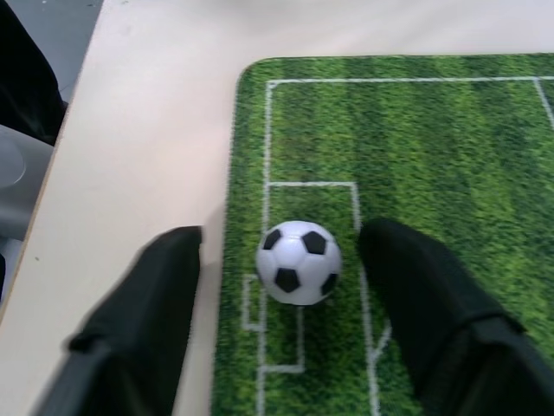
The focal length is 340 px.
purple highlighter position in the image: Not visible.
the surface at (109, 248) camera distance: 10.9 cm.
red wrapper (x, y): No red wrapper visible.
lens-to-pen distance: Not found.
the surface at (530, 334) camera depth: 9.1 cm.
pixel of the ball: (299, 262)
